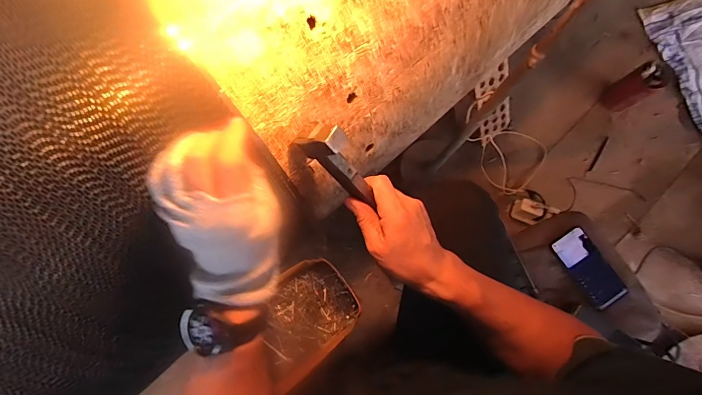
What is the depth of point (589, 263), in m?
0.737
